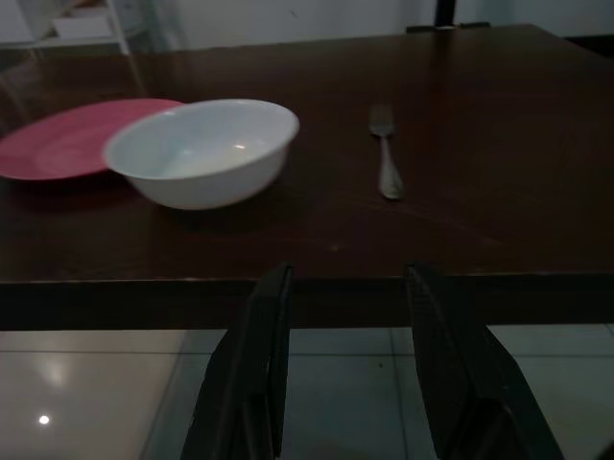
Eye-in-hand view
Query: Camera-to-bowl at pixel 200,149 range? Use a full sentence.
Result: The depth of the bowl at pixel 200,149 is 36.2 cm.
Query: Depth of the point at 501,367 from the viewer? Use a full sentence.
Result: In camera coordinates, the point at 501,367 has a depth of 7.1 cm.
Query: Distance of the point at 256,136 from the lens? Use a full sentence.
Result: The photo places the point at 256,136 at a depth of 36.3 cm.
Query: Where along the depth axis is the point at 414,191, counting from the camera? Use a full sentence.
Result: The point at 414,191 sits 31.5 cm from the camera.
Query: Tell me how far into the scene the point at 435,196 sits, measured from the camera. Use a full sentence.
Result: In camera coordinates, the point at 435,196 has a depth of 30.5 cm.
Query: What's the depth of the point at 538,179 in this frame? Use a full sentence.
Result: The z-distance from the camera to the point at 538,179 is 31.9 cm.
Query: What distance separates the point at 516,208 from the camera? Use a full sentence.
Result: From the look of it, the point at 516,208 is 28.9 cm from the camera.
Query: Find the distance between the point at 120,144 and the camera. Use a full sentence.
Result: The camera is separated from the point at 120,144 by 32.2 cm.
